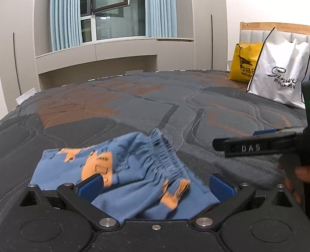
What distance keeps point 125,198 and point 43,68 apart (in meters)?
1.875

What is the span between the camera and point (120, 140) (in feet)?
0.761

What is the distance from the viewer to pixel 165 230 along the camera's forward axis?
5.1 cm

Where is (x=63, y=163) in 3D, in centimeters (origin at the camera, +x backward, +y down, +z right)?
(-20.1, 5.1, -12.8)

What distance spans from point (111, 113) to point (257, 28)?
1.610m

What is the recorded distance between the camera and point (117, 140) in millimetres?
233

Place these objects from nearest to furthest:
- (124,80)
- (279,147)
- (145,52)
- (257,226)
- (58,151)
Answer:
(257,226) → (279,147) → (58,151) → (124,80) → (145,52)

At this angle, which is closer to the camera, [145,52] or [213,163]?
[213,163]

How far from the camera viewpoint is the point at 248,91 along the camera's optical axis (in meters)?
0.701

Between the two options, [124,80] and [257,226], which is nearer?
[257,226]

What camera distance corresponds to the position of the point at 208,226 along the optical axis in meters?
0.052

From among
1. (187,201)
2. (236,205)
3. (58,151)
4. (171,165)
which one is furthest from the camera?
(58,151)

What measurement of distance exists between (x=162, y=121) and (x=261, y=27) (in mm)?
1545

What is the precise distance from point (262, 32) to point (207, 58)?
0.869m

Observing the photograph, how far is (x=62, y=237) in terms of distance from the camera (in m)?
0.042

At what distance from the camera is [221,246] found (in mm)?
41

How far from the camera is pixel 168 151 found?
223mm

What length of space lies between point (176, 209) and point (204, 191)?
1.67 inches

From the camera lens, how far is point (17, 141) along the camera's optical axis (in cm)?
35.7

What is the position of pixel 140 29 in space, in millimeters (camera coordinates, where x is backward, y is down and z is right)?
(-2308, -1555, -238)

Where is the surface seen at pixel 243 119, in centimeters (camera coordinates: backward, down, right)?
(-41.6, -2.0, 24.8)

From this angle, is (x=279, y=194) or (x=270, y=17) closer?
(x=279, y=194)

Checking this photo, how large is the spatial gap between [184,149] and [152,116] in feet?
0.584
